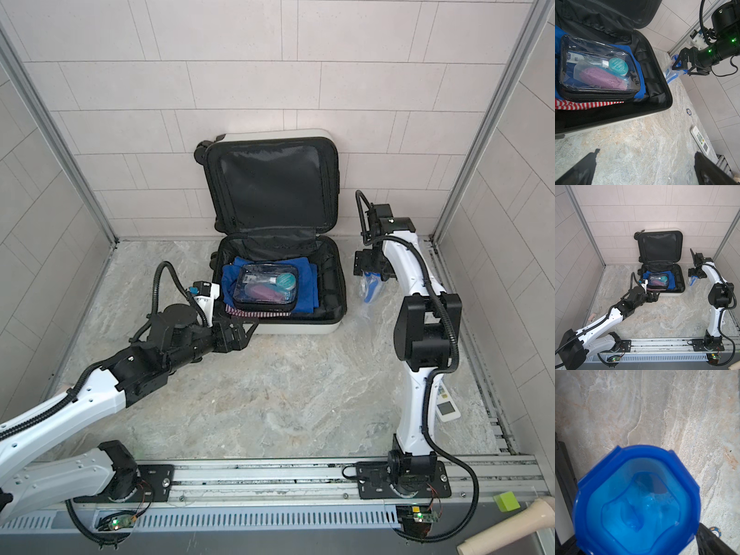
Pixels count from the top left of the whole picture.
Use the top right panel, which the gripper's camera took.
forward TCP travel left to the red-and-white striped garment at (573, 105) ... 13.4 centimeters
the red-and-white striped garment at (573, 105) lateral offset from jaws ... Left by 15.2 centimeters
